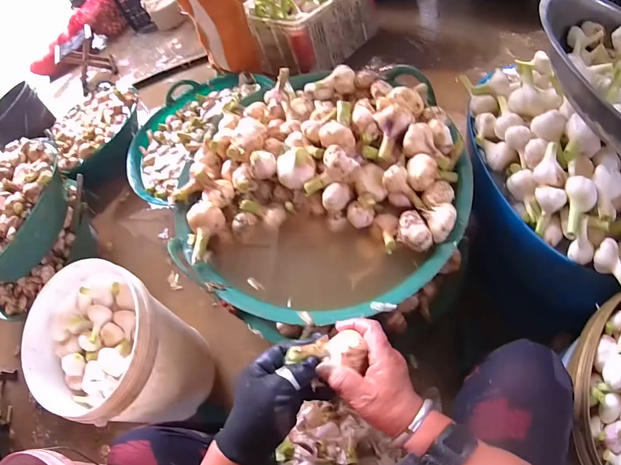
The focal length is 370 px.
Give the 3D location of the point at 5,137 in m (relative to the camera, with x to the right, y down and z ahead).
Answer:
(-1.333, -0.443, 1.162)

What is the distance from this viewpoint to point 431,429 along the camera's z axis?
29.1cm

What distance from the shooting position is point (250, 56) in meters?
1.092

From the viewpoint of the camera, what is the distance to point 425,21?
1430 millimetres

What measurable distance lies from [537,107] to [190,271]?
652 millimetres

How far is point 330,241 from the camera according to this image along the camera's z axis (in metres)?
0.580

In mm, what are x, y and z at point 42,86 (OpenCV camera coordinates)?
(-2414, -1398, 2510)

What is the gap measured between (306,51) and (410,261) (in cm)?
98.1

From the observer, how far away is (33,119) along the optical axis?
1179 mm

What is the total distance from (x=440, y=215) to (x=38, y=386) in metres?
0.760

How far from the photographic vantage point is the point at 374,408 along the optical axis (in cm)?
30.6

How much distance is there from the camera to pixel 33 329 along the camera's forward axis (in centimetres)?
56.8

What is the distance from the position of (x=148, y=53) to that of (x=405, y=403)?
6.867 feet

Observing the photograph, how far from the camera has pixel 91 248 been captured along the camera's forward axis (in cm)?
102.6

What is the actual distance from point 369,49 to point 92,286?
1.295m

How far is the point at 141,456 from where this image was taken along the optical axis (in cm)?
34.3

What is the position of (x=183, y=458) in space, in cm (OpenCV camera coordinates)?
(-14.9, 28.7, 37.6)

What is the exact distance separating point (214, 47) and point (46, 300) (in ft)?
2.929
